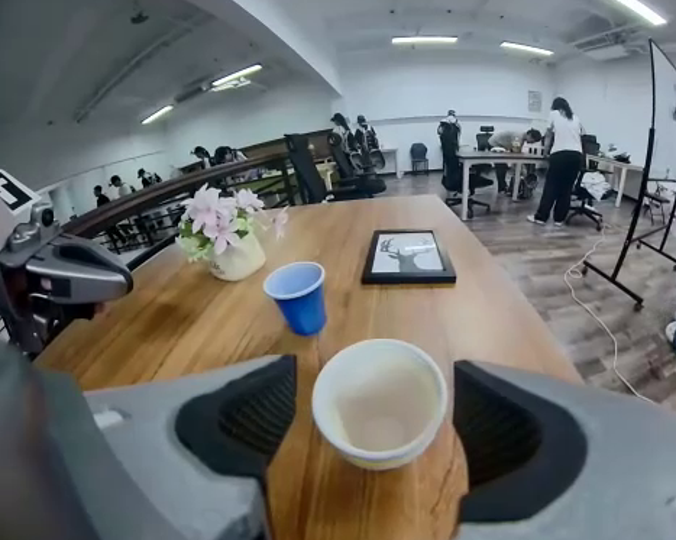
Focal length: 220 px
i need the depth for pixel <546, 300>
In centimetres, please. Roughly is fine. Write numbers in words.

One hundred five centimetres

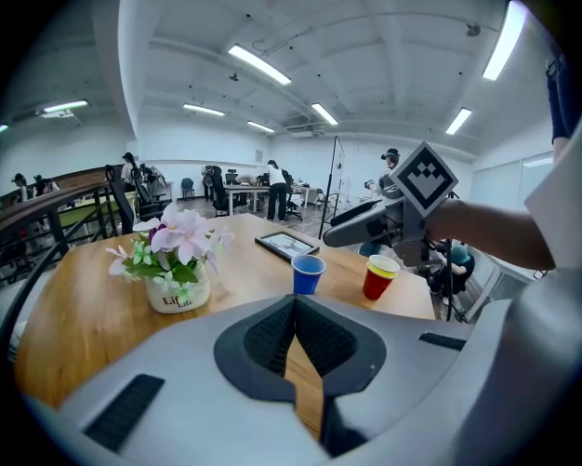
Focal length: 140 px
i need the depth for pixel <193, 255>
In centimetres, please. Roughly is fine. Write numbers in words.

Eighteen centimetres

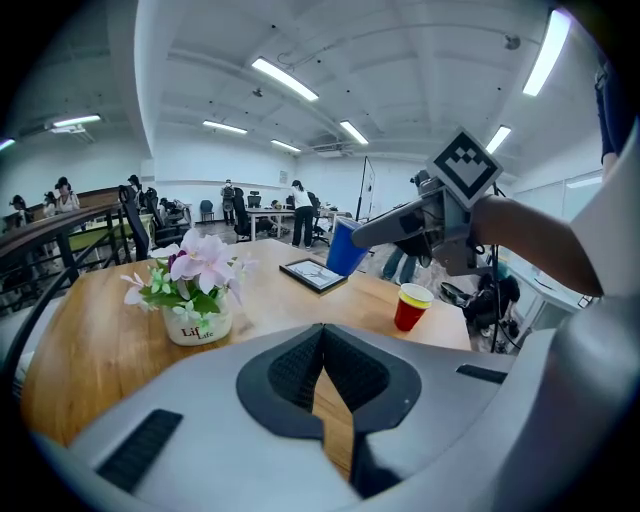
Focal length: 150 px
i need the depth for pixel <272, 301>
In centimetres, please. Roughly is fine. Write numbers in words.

Thirty-six centimetres

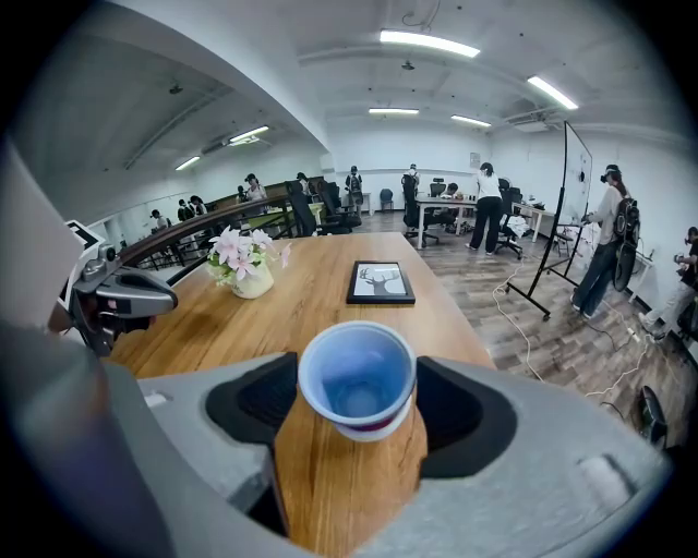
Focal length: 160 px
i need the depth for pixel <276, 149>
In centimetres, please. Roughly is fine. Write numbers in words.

Four hundred nineteen centimetres

